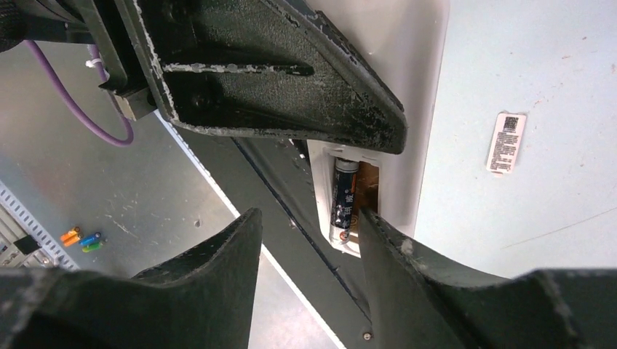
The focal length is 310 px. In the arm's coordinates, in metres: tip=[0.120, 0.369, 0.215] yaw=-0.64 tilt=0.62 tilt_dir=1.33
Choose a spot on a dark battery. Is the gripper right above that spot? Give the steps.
Dark battery: at (345, 167)
Where the gripper would land: (312, 208)
Gap right in the image ≈ 0.017 m
Gap up in the image ≈ 0.025 m
Image right, in the arm's axes = (cos(yaw), sin(yaw)) = (cos(-0.64), sin(-0.64)) = (0.802, -0.597)
Image up, in the arm's axes = (-sin(yaw), cos(yaw)) = (0.597, 0.802)
Move = gap right * image right + gap up * image up = 0.017 * (0.802, -0.597) + 0.025 * (0.597, 0.802) = (0.029, 0.010) m
Target = tip + move = (0.120, 0.369) + (0.029, 0.010) = (0.149, 0.379) m
Distance to move = sqrt(0.029^2 + 0.010^2) = 0.031 m
Lined up (within 0.02 m)? 0.031 >= 0.02, so no
